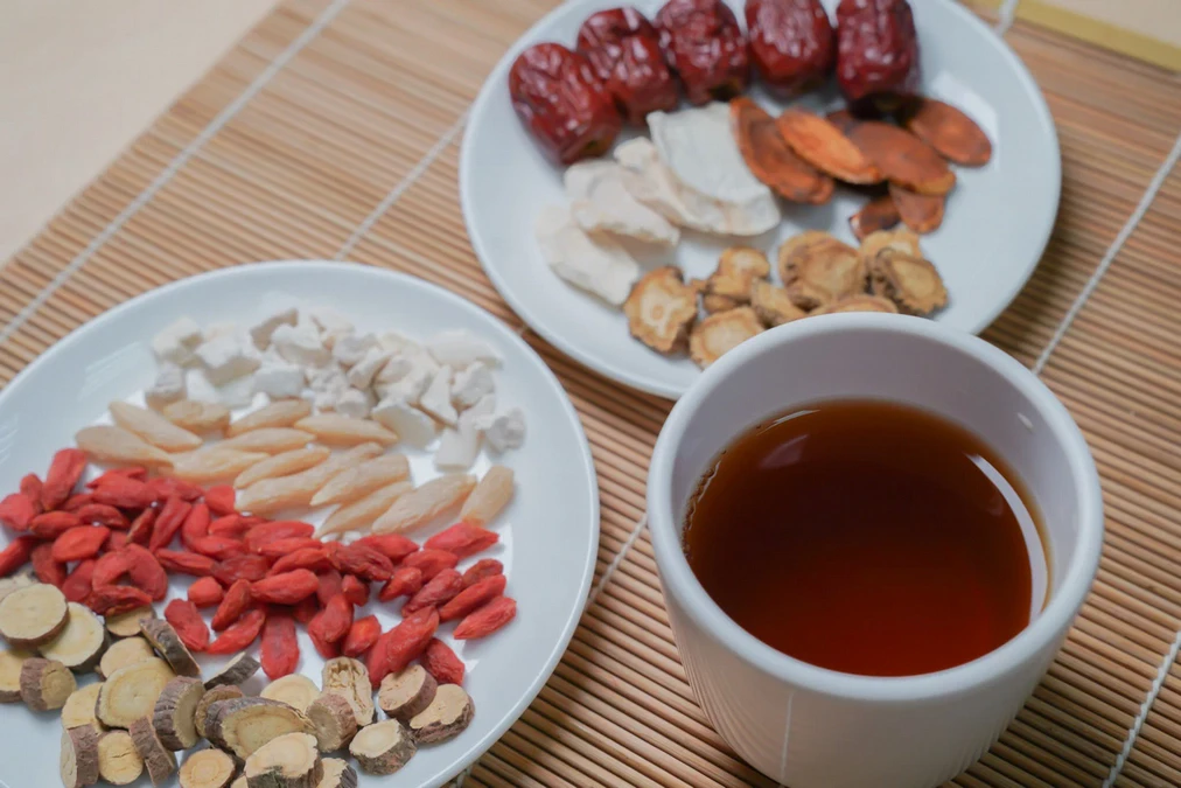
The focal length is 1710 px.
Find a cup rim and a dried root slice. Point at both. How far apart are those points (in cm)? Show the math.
Cup rim: pixel (853, 682), depth ≈ 25.7 cm
Dried root slice: pixel (252, 723), depth ≈ 31.1 cm
Offset across the image ≈ 10.2 cm
Depth offset = 31.1 − 25.7 = 5.4 cm
Total distance = √(offset across the image² + depth offset²) = √(10.2² + 5.4²) = 11.5 cm
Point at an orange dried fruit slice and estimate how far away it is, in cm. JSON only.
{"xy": [775, 157], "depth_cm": 39.0}
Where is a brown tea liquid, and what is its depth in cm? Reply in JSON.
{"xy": [866, 538], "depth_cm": 30.2}
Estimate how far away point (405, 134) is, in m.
0.425
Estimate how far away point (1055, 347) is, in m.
0.372
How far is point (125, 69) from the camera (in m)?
0.466
